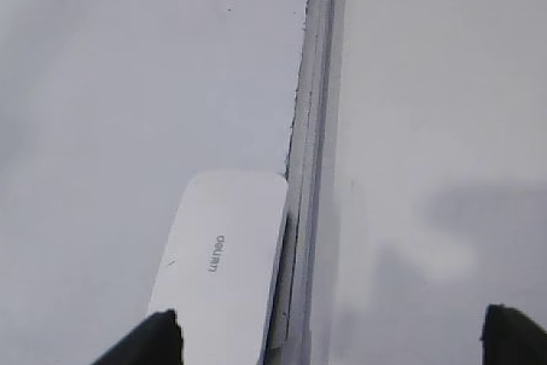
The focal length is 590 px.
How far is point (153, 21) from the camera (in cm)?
49.9
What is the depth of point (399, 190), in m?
0.394
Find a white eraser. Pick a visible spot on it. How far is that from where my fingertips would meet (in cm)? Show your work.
Where the fingertips would meet: pixel (329, 346), depth: about 12.1 cm
White eraser: pixel (217, 268), depth: about 31.7 cm
Ahead = object depth - fingertip depth = 31.7 - 12.1 = 19.6 cm
Right of the fingertips: about -6.1 cm
Down from the fingertips: about 0.0 cm
Straight-line distance = sqrt(ahead^2 + right^2 + down^2) = sqrt(19.6^2 + (-6.1)^2 + 0.0^2) = 20.5 cm
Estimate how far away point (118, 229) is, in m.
0.375
